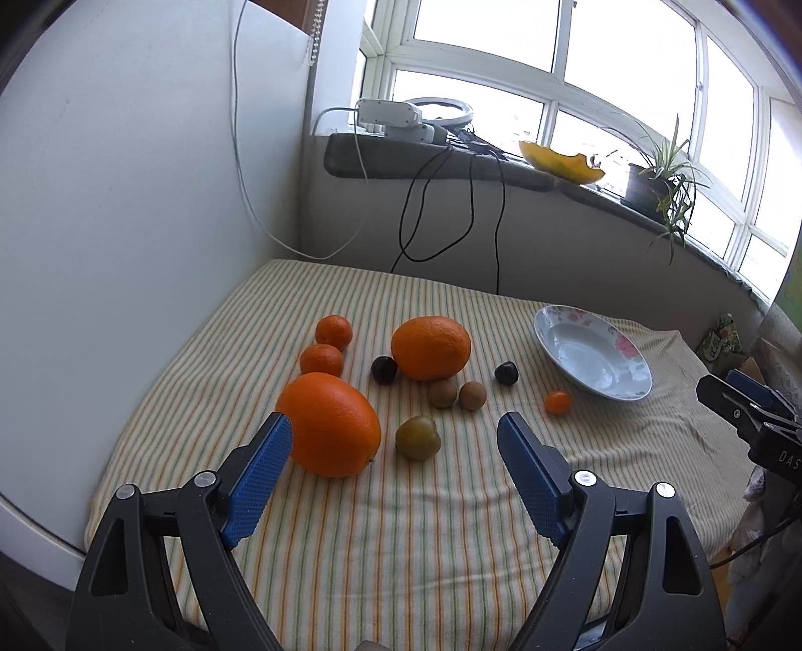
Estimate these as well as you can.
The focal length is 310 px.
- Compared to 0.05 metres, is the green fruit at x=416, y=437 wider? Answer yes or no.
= No
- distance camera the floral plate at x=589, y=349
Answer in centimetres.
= 36.1
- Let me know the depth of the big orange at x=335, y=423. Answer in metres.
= 0.175
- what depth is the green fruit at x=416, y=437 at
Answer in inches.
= 8.3
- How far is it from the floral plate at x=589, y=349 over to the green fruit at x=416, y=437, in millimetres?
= 295
